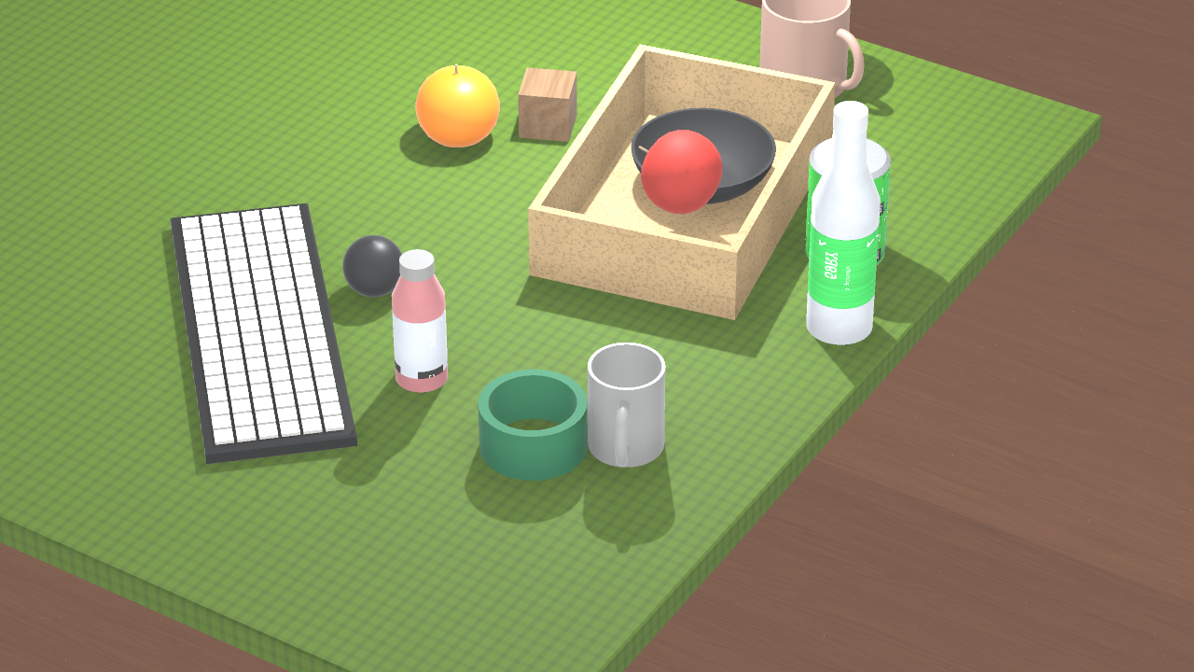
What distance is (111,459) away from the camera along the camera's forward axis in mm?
2764

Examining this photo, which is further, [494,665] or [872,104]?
[872,104]

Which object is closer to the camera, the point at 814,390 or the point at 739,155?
the point at 814,390

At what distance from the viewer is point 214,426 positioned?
277.3 cm

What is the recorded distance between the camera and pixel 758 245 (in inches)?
116.10

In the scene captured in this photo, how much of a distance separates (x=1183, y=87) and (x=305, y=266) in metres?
2.280

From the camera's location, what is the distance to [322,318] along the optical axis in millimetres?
2901

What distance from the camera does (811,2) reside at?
3.233m

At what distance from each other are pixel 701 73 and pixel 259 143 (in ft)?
1.436

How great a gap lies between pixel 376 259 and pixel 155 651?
113.2 centimetres

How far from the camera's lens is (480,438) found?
2755 millimetres

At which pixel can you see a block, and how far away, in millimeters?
[548, 105], 3132 millimeters

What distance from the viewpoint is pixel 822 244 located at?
283.6 centimetres

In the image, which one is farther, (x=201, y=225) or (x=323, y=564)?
(x=201, y=225)

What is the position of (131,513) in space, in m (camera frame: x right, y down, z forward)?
(-0.391, 0.149, 2.707)

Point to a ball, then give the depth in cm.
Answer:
[372, 265], 291.3 cm

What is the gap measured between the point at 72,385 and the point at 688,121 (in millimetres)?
666

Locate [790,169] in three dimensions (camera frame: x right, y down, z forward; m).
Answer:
(0.180, -0.155, 3.003)

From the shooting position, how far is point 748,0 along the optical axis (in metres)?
5.103
